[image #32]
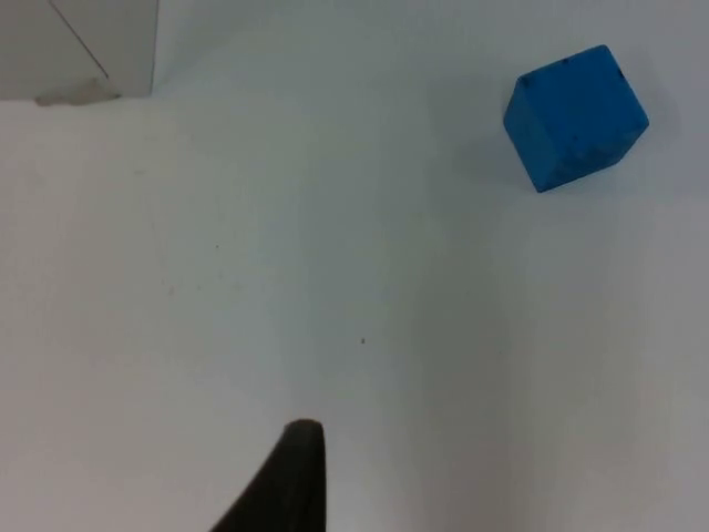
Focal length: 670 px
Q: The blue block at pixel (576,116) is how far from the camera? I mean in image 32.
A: 34.0 cm.
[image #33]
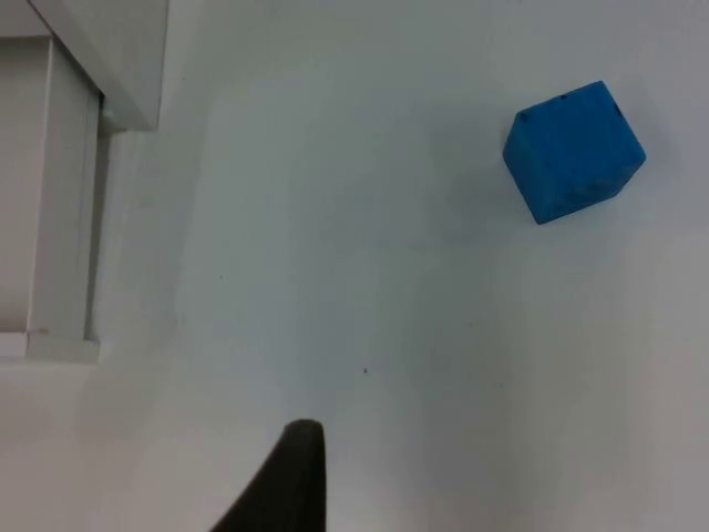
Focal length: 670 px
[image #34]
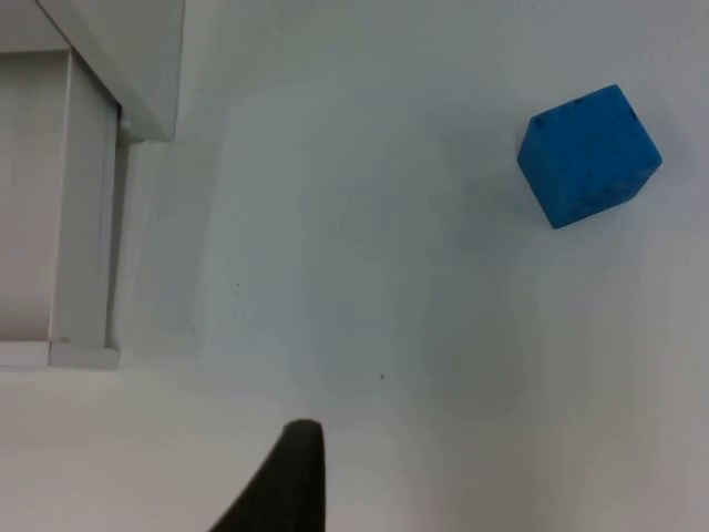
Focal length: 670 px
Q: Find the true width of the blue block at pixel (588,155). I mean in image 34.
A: 6.8 cm.
